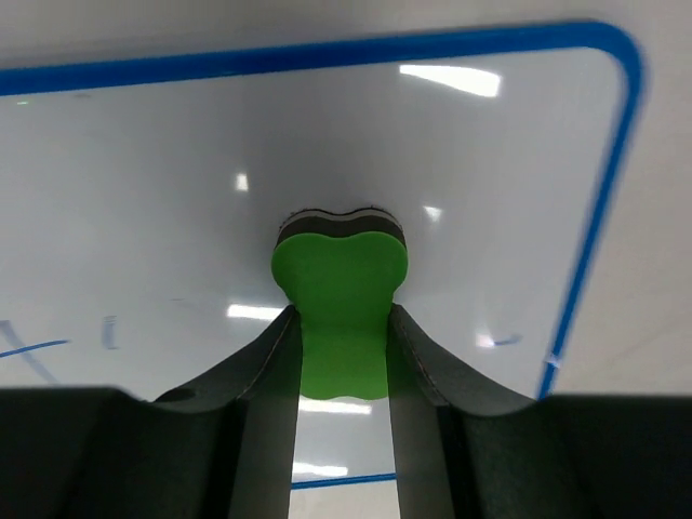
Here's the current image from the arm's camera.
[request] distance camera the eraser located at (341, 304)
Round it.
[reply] 0.13 metres.
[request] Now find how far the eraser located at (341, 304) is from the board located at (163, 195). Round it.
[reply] 0.06 metres.
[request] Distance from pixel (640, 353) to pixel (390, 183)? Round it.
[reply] 0.15 metres.
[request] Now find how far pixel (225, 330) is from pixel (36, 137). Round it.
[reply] 0.09 metres.
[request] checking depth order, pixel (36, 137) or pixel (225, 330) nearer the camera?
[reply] Pixel (36, 137).
